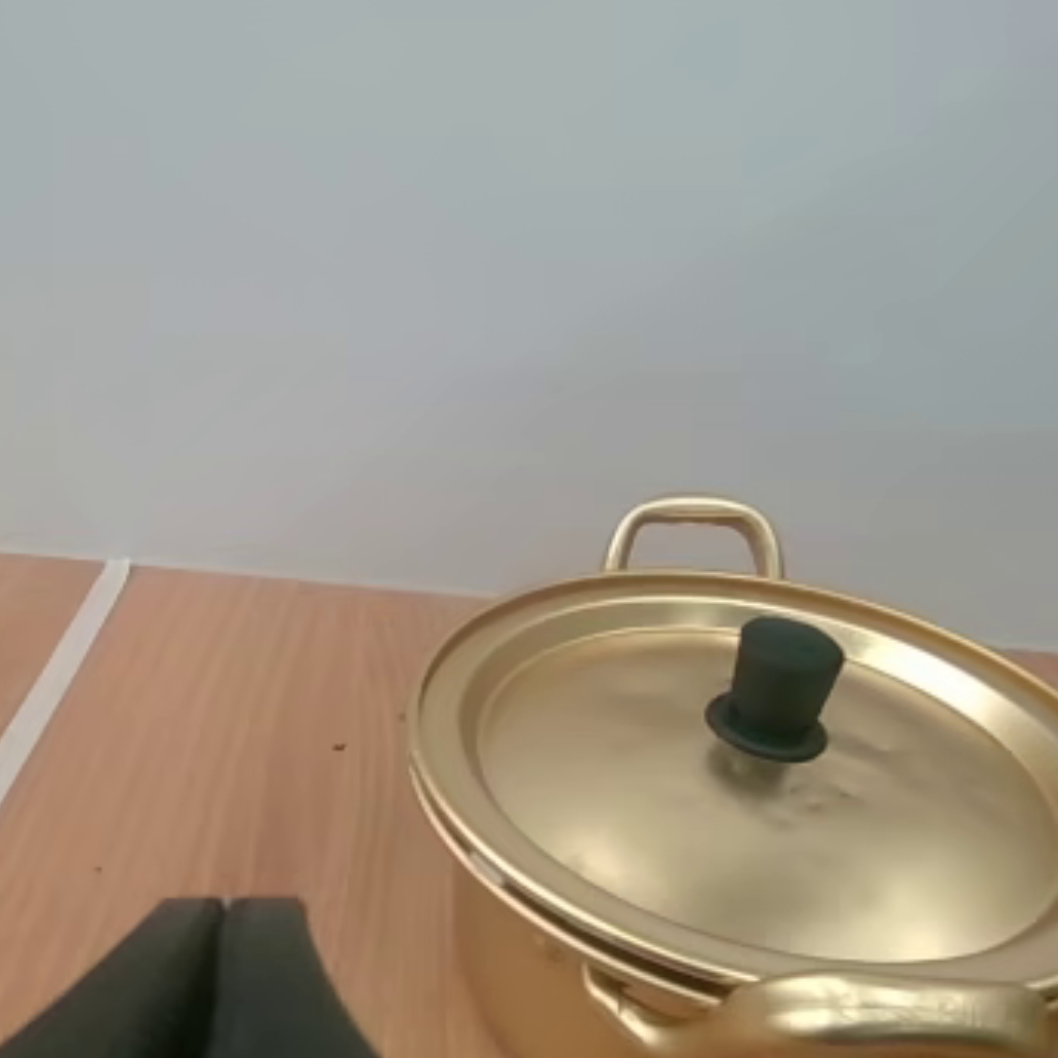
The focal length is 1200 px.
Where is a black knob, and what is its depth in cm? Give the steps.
Position in the image: (779, 684)
Endpoints: (754, 754), (810, 627)
Apparent span = sqrt((810 - 754)^2 + (754 - 627)^2) = 139 px
Actual span: about 3.2 cm
Distance from the camera = focal length * actual span / apparent span = 1200 * 3.2 / 139 = 27.6 cm
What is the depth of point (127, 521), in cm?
49.6
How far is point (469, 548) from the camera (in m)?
0.487
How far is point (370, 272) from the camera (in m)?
0.431
